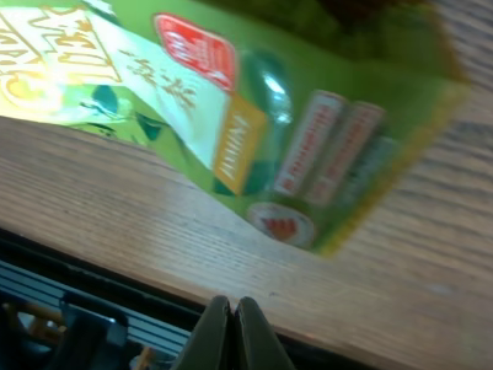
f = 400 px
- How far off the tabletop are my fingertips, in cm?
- 6.8 cm
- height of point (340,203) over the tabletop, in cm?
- 4.6 cm
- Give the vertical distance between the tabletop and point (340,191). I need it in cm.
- 4.5 cm
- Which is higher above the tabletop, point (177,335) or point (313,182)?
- Point (313,182)
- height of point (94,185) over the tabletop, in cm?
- 0.0 cm
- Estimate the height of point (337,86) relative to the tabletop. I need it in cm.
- 4.2 cm
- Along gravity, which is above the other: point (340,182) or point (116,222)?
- Point (340,182)
